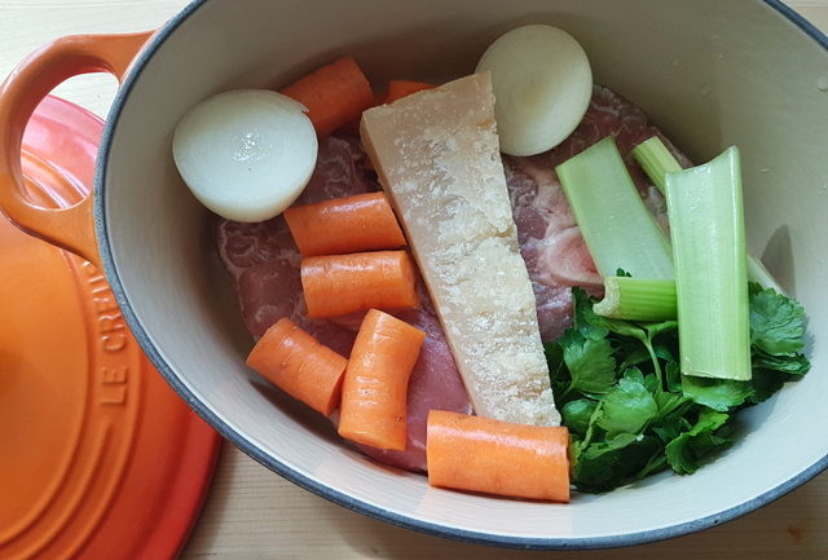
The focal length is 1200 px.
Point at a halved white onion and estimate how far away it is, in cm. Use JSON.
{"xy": [246, 153], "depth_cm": 56.4}
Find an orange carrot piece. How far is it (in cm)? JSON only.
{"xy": [497, 457], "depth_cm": 54.0}
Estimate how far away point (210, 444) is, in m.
0.58
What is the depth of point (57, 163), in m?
0.60
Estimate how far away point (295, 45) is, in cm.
57.9
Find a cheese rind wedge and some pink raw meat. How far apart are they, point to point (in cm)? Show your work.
Cheese rind wedge: pixel (465, 241), depth ≈ 58.5 cm
Pink raw meat: pixel (536, 237), depth ≈ 61.0 cm
Gap across the image ≈ 3.7 cm
Depth gap = 61.0 - 58.5 = 2.5 cm
Straight-line distance = √(gap across the image² + depth gap²) = √(3.7² + 2.5²) = 4.5 cm
